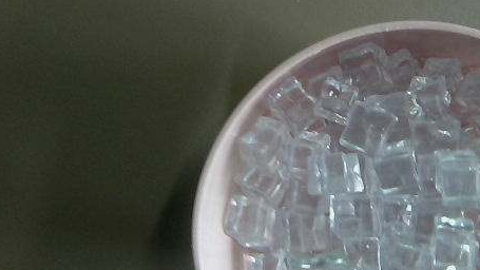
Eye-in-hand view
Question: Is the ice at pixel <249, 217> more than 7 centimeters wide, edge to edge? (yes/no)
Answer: No.

